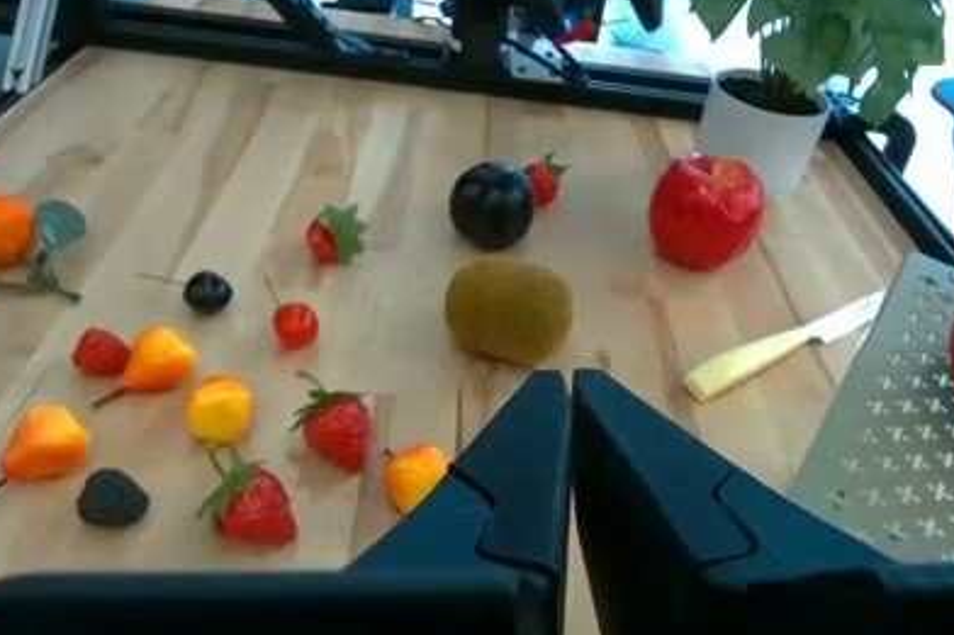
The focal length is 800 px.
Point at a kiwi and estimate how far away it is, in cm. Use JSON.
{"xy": [504, 298], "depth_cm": 43.2}
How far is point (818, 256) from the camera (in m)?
0.60
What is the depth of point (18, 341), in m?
0.41
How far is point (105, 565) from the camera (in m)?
0.32
